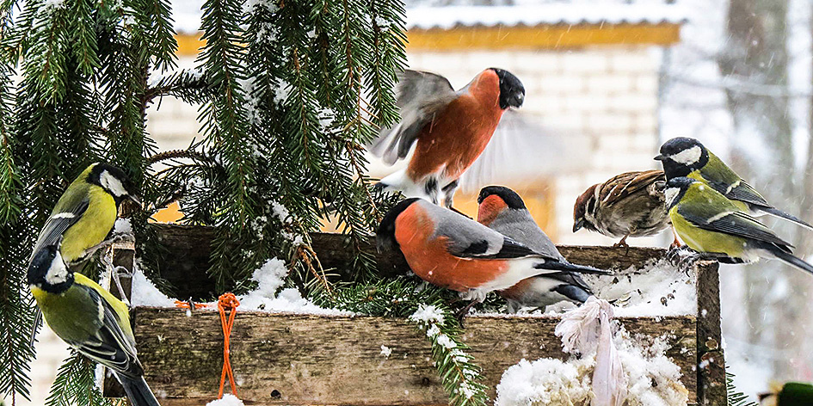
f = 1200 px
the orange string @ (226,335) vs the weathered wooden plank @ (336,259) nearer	the orange string
